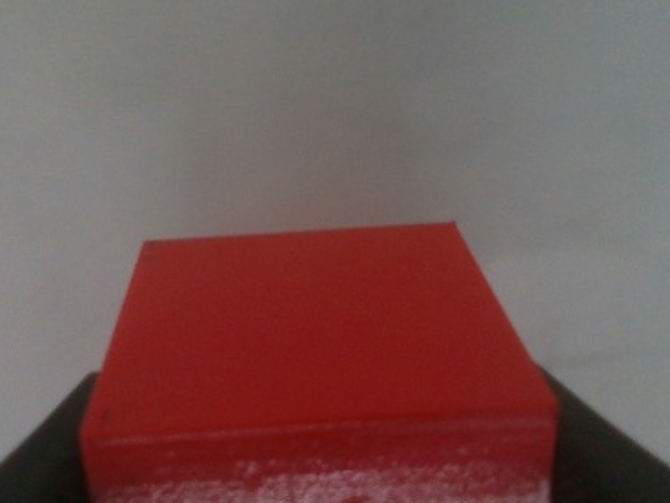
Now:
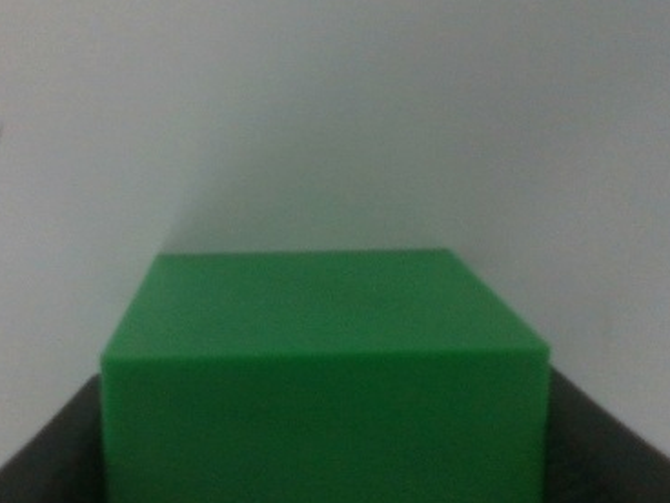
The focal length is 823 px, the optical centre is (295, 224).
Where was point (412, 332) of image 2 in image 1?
moved
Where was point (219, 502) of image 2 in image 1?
out of view
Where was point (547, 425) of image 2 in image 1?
on the gripper
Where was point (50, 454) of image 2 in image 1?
on the gripper
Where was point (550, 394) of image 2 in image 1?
on the gripper
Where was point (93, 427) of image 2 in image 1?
on the gripper
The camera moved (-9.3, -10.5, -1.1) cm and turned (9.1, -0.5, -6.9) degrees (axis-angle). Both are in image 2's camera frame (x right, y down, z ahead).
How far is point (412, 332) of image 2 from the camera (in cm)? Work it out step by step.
Same point in image 1: it moved, so can't triangulate
Depth ≈ 9.8 cm
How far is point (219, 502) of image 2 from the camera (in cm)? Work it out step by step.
Same point in image 1: out of view, so can't triangulate
Depth ≈ 9.2 cm
